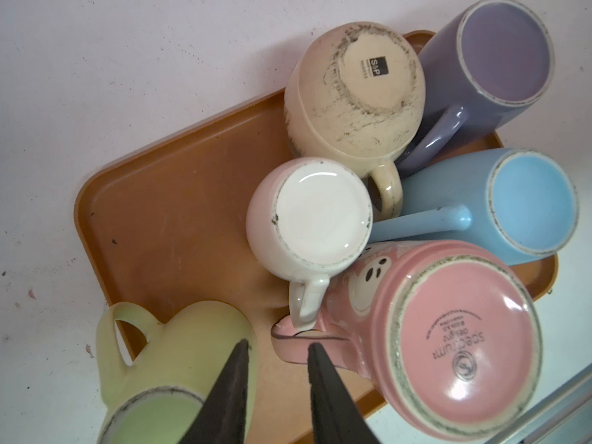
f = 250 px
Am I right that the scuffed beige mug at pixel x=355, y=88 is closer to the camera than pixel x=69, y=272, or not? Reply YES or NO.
YES
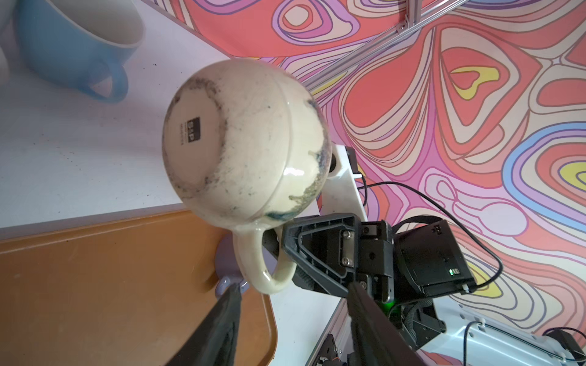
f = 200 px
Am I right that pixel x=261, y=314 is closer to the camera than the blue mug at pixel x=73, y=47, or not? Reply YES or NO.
NO
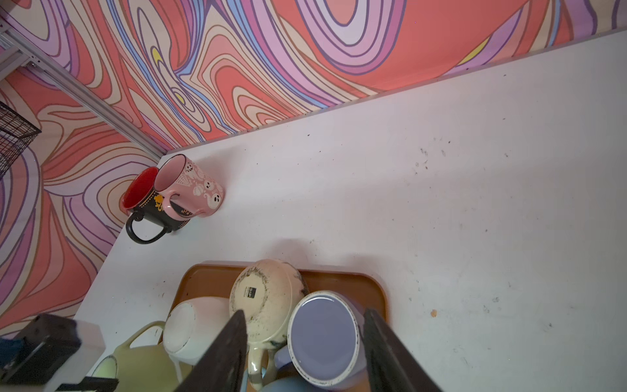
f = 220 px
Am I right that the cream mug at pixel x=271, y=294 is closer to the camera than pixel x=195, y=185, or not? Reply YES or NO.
YES
